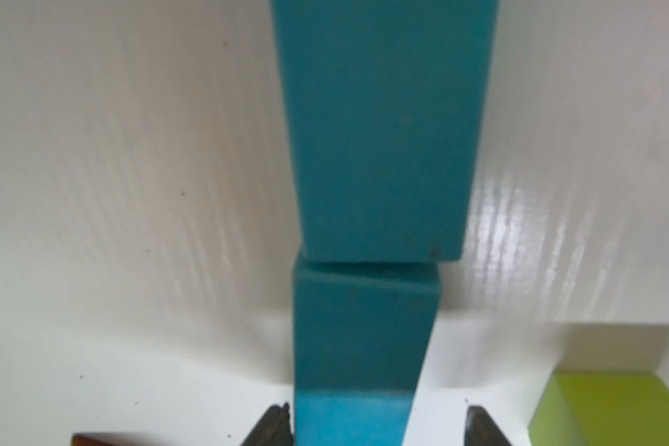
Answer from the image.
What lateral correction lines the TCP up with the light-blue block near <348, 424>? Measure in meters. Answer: Left 0.007 meters
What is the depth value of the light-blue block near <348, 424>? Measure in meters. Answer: 0.083 meters
